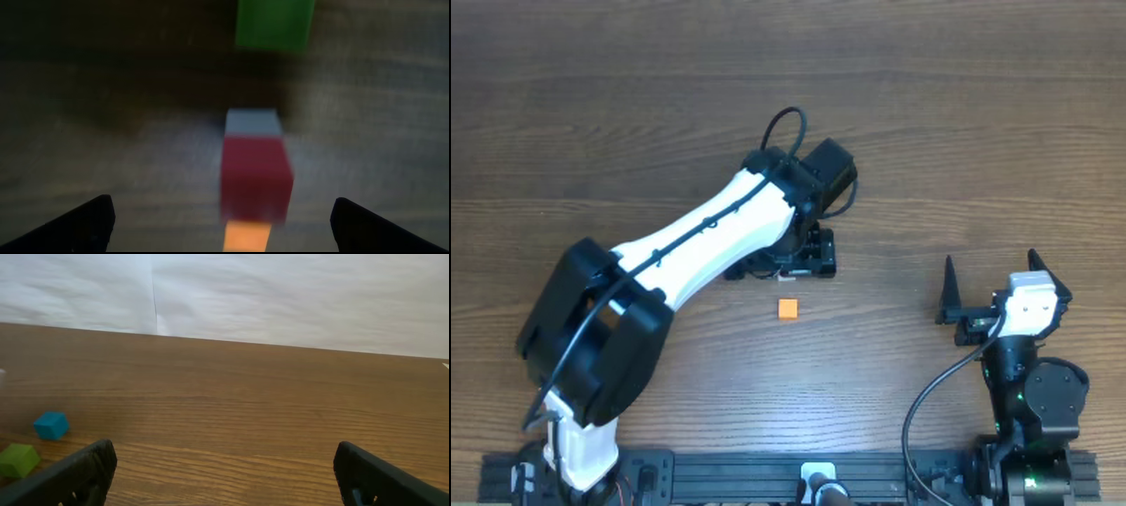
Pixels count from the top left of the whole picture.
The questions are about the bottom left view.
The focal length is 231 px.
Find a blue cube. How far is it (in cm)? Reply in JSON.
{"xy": [51, 425], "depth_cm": 30.5}
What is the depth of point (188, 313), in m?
0.608
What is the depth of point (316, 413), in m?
0.389
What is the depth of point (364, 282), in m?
0.523
